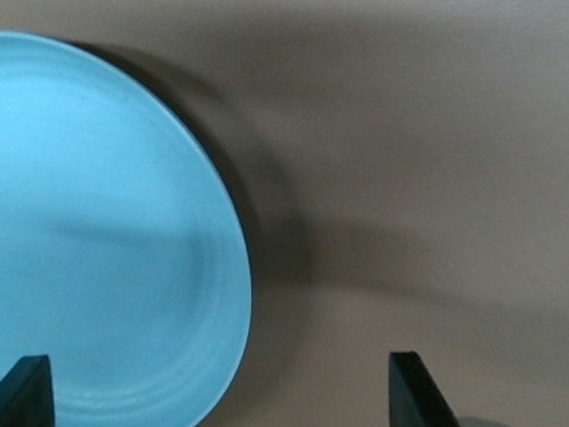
- on the wrist cam picture how far up or down is the blue plate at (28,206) from where the fingers aim
- Approximately 2.4 cm up.
- How far must the end effector move forward until its tips are level with the blue plate?
- Approximately 10.3 cm.
- Compute the lateral displacement of the blue plate from the center of the fingertips.
- Looks like 9.5 cm left.
